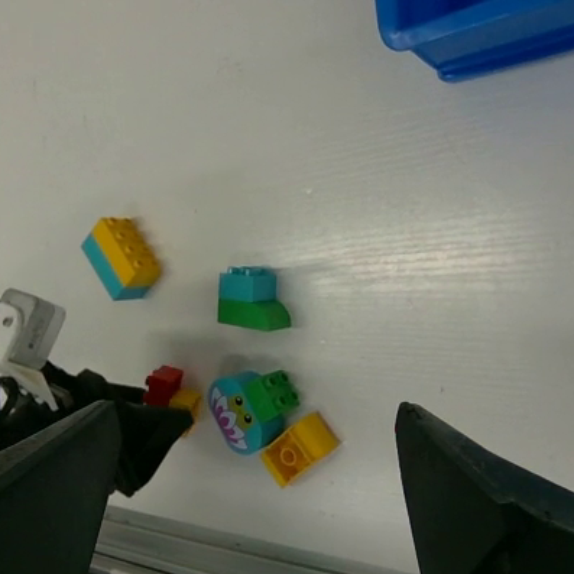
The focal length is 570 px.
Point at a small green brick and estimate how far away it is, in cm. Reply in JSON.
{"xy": [272, 396], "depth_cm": 42.1}
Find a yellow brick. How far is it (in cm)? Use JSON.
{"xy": [138, 268], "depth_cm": 48.0}
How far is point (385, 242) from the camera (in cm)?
38.6
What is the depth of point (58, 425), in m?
0.125
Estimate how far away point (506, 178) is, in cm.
33.9
